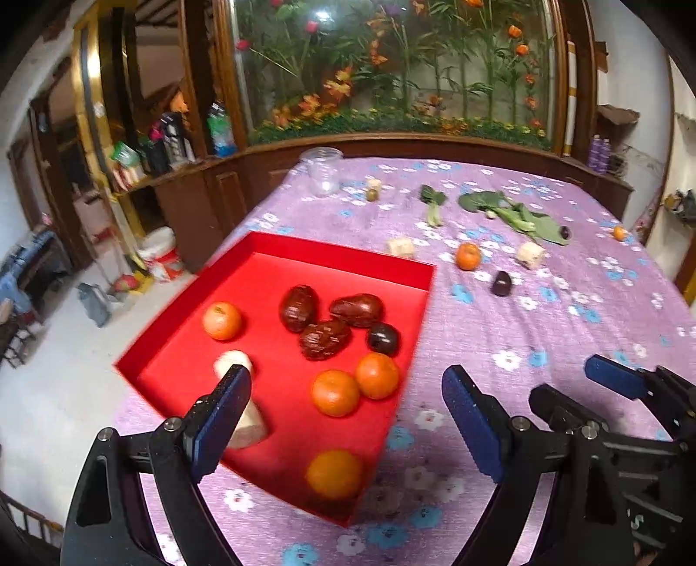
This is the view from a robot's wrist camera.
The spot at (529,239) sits 33.9 cm from the camera.
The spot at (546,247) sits 32.3 cm from the camera.
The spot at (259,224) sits 41.0 cm from the camera.
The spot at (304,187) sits 53.8 cm from the camera.
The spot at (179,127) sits 122.1 cm from the camera.
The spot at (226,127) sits 113.2 cm from the camera.
